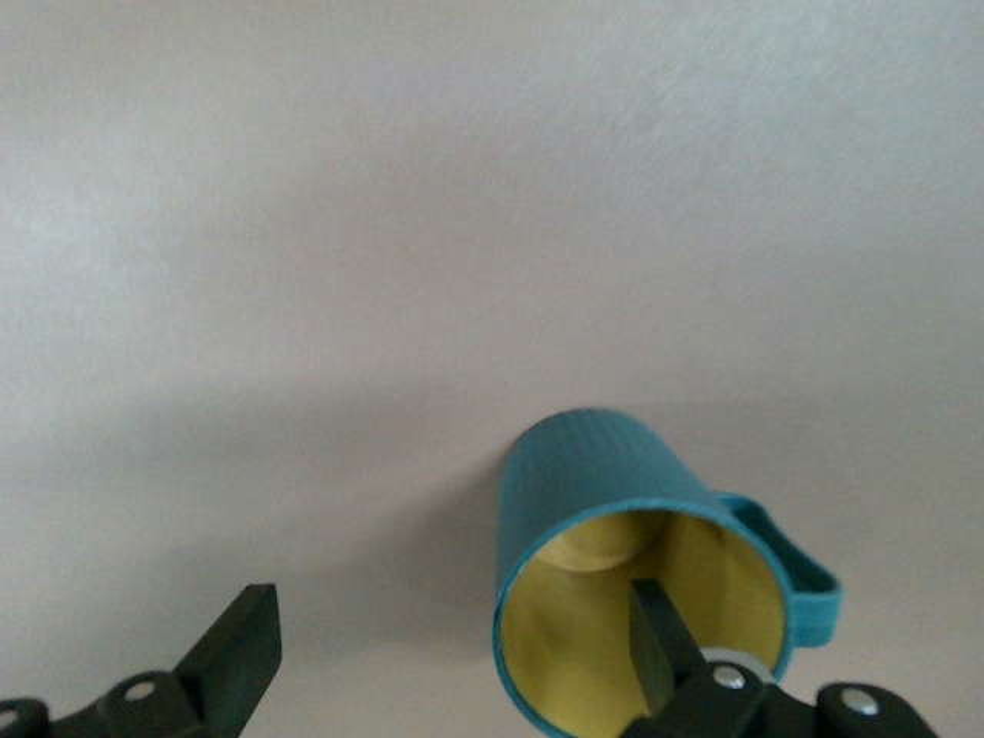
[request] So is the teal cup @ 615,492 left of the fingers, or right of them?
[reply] Right.
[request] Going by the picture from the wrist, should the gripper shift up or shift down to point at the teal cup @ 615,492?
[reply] Up.
